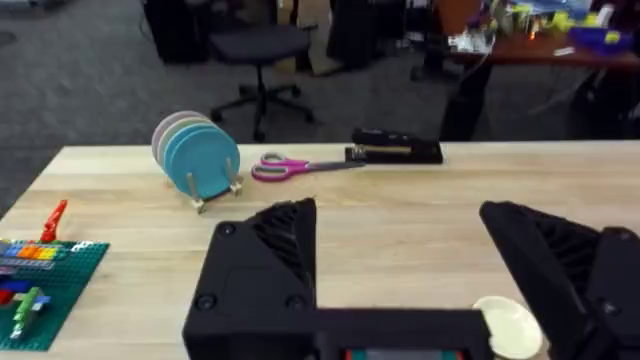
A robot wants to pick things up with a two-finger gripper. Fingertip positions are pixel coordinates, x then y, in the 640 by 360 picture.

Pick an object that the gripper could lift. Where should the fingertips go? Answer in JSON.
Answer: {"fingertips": [[45, 248], [81, 211]]}

